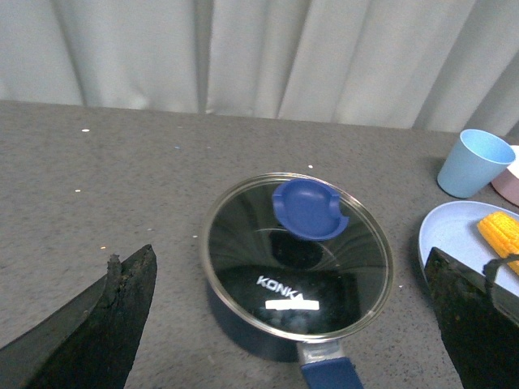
- What vertical correction in the tool frame aligns the tool tip with the pot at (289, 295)?
(A) 0.116 m up
(B) 0.116 m down
- (B)
- I need the distance between the fingertips and the corn.
(A) 0.412 m
(B) 0.213 m
- (A)
- Approach-axis distance from fingertips to the pot, please.
(A) 0.033 m
(B) 0.095 m
(C) 0.067 m
(D) 0.047 m
- (B)
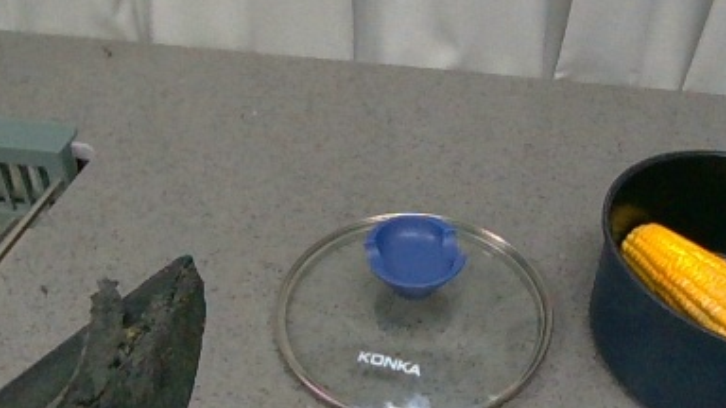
- I need the distance between the fingertips and the corn.
(A) 0.350 m
(B) 0.626 m
- (A)
